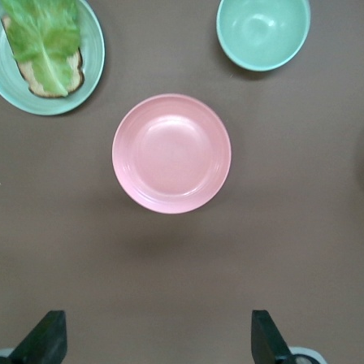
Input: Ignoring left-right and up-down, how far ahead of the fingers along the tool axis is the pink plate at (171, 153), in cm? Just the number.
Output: 39.3
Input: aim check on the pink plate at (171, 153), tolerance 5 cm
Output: No.
